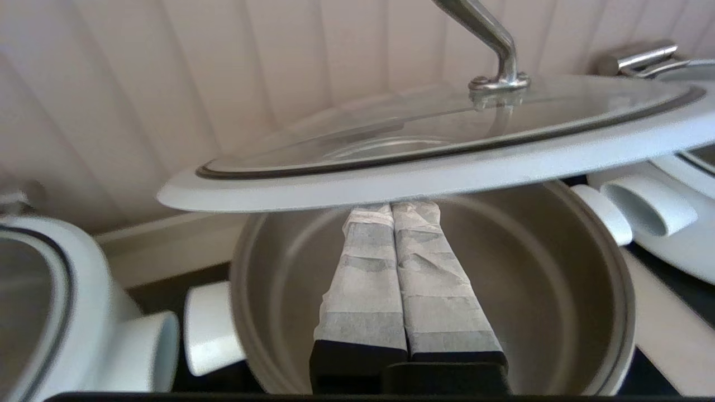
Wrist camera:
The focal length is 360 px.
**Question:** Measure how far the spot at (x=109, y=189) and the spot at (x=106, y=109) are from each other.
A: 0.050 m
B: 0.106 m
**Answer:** B

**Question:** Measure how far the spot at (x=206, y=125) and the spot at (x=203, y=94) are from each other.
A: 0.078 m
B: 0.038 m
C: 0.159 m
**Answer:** B

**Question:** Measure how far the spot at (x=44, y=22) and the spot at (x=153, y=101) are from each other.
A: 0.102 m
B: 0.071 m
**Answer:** A

